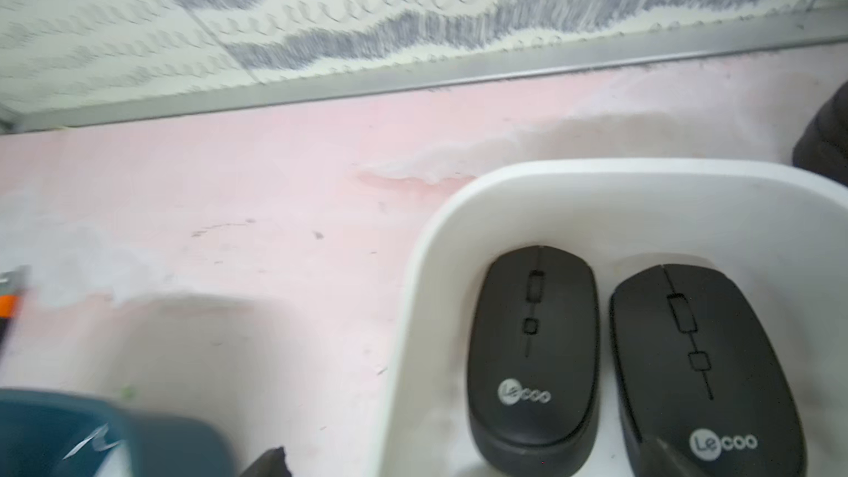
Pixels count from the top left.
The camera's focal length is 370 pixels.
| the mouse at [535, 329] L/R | Right. |
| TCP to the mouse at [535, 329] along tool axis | 7 cm. |
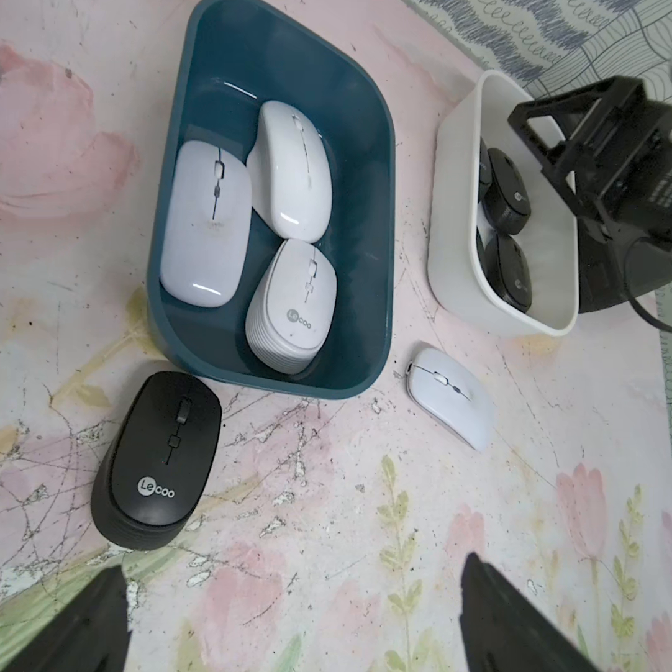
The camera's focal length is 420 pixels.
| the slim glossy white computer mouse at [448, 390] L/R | Right. |
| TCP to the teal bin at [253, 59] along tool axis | 31 cm. |
